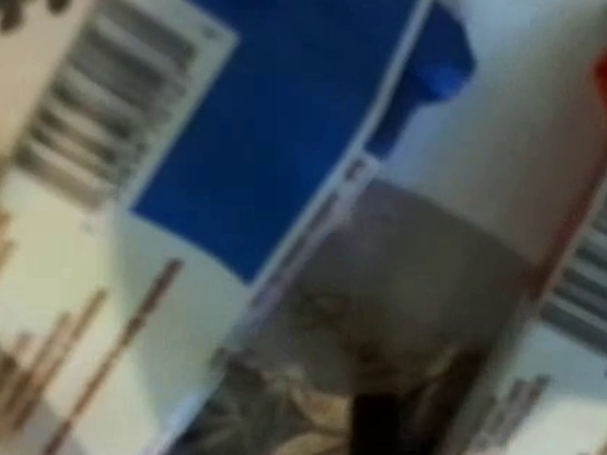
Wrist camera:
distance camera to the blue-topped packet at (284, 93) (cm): 12.8
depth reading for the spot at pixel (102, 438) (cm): 14.0
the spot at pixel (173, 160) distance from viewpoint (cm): 13.0
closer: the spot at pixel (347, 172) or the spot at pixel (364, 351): spot at pixel (347, 172)
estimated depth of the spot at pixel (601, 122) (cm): 13.6
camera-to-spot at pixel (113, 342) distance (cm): 13.6
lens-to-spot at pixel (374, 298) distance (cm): 15.2
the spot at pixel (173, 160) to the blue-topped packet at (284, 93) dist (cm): 1.6
